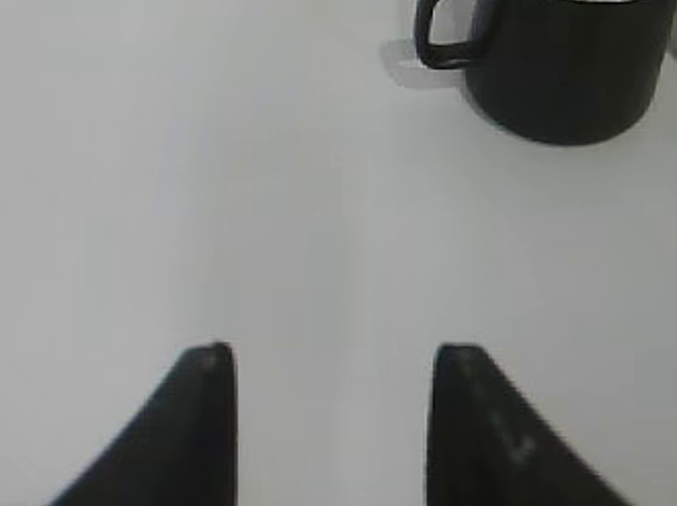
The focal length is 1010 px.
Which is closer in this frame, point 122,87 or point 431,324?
point 431,324

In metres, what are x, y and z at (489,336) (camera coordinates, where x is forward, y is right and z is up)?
(0.403, 0.059, -0.032)

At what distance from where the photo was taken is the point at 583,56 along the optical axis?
41.1 cm

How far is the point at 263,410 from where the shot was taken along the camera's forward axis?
38.0 cm

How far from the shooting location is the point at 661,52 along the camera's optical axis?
0.432 meters

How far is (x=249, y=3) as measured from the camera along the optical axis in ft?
1.727

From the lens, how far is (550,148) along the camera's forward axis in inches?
18.28

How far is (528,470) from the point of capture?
9.1cm

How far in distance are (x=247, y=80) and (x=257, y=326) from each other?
0.144 m

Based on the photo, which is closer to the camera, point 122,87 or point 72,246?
point 72,246

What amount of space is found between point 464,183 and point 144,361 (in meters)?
0.161

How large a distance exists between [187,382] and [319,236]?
1.063 ft

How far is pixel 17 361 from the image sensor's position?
38.9cm

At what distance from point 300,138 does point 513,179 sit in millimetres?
99

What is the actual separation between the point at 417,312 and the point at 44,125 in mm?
196

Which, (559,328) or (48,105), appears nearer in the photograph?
(559,328)

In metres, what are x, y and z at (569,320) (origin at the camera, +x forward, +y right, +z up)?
(0.408, 0.091, -0.026)

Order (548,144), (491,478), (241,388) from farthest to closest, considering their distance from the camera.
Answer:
(548,144) > (241,388) > (491,478)

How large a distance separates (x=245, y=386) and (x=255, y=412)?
1.2 cm

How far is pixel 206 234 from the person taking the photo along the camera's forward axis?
429mm

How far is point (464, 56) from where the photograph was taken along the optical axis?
467 millimetres

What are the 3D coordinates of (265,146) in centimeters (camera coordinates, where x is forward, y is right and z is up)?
(46.1, -3.4, 4.9)

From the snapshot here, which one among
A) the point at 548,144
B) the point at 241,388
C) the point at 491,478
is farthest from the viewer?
the point at 548,144
